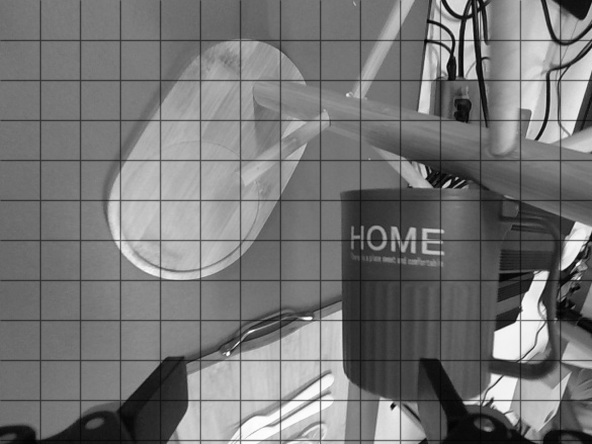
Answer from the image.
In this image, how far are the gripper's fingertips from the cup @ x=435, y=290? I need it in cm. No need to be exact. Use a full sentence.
The separation between the fingertips and the cup @ x=435, y=290 measures 7 cm.
